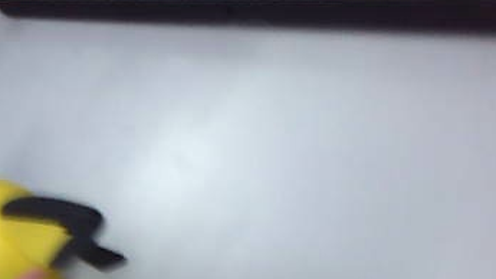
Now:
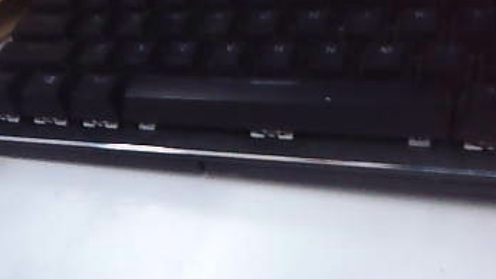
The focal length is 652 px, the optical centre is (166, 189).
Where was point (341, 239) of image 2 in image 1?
[381, 80]
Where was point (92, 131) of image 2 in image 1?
out of view
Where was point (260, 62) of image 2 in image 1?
out of view
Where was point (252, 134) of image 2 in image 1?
out of view
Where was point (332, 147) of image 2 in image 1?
out of view
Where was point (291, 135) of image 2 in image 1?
out of view
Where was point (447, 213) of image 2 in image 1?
out of view
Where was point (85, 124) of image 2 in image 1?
out of view
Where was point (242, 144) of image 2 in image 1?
out of view
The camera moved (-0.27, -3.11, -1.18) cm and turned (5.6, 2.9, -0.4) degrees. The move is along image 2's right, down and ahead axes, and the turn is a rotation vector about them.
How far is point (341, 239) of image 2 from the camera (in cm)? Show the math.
Match in image 1: (381, 80)
Lens distortion: small
Corrected for the turn = (381, 80) rotated by (-5.6, -2.9, 0.4) degrees = (343, 147)
Disparity in y = 147 − 239 = -92 px
Pixels from centre = 147 − 189 = -42 px
Depth = (focal length × move down − pixels from centre × move ahead) ÷ disparity = (652 × (-3.11) − (-42) × (-1.18)) ÷ (-92) = (-2027.72 − 49.56) ÷ (-92) = -2077.28 ÷ (-92) = 22.6 cm
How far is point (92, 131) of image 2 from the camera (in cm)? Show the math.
Match in image 1: out of view, so can't triangulate
Estimated depth ≈ 26.3 cm
